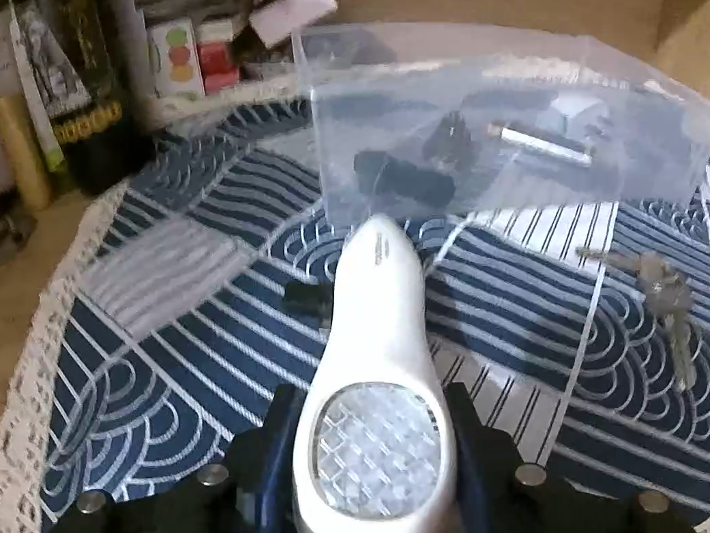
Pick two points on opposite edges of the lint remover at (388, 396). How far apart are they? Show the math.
Real size: about 3.4 cm
Opposite edges: (307, 396), (443, 396)
Size in the image = 443 - 307 = 136 px
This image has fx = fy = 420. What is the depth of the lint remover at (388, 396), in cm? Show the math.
Depth = focal length * real size / size in the image = 420 * 3.4 / 136 = 10.5 cm
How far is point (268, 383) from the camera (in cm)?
14.2
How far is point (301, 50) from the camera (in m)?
0.20
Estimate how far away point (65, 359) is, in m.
0.14
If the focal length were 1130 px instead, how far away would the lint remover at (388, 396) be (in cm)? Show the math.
Depth = focal length * real size / size in the image = 1130 * 3.4 / 136 = 28.2 cm
